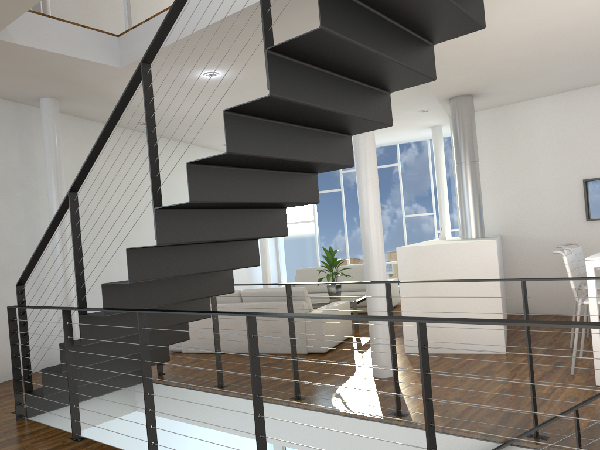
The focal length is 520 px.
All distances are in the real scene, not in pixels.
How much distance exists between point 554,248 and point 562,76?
1.69 metres

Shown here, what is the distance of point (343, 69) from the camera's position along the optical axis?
2164mm

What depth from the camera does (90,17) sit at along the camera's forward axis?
18.2ft

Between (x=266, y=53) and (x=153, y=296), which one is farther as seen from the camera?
(x=153, y=296)

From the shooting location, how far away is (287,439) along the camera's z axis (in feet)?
10.3

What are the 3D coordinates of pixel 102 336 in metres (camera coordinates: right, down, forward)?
(-1.10, 0.54, 2.88)

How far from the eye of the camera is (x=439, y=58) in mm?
3777

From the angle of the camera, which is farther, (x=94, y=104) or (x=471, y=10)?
(x=94, y=104)

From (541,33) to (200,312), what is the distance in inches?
115

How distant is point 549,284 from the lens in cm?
528

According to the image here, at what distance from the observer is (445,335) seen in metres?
4.01

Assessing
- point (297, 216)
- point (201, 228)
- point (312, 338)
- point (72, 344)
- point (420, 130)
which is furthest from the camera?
point (297, 216)

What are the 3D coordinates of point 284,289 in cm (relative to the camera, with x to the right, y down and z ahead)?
(-13, 44, 451)

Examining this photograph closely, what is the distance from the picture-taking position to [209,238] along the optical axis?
2572 millimetres

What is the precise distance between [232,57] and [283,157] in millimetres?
2022

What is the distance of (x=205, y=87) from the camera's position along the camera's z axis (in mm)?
4651

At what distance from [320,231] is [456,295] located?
523cm

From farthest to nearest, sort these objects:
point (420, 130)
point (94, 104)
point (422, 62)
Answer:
point (420, 130) → point (94, 104) → point (422, 62)

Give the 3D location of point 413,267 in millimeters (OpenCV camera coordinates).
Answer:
(891, 227, 4082)

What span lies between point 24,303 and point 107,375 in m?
0.70

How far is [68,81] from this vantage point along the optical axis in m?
4.21

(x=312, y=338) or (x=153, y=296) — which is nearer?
(x=153, y=296)

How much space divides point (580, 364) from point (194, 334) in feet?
10.3
